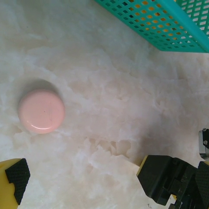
### Give me the side offset to the pale pink round charging case @ (41,111), measured from the fingertips.
0.076 m to the left

### From the tips of the fingers, how far forward along the approach axis is the pale pink round charging case @ (41,111)?
~0.093 m

